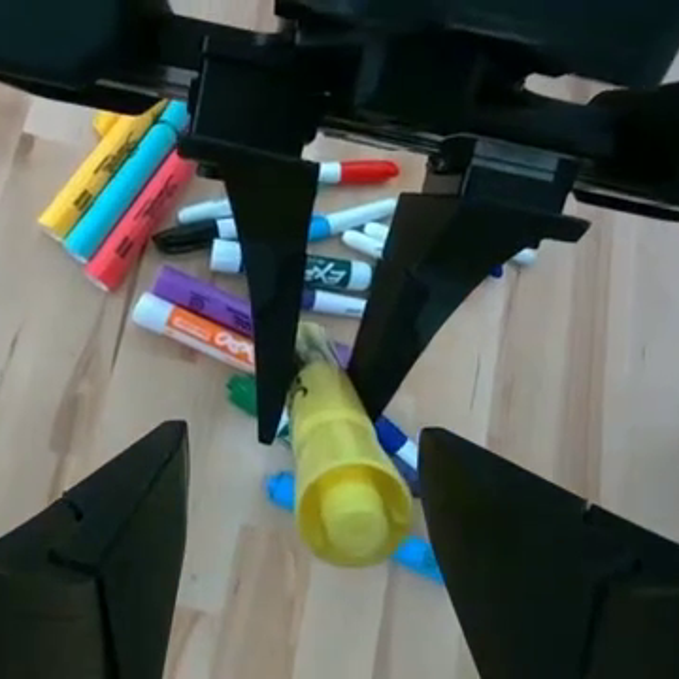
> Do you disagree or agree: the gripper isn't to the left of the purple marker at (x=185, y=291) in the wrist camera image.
agree
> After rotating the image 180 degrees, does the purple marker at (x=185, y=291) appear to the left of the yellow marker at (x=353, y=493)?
no
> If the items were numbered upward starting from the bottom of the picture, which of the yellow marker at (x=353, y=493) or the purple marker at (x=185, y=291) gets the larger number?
the purple marker
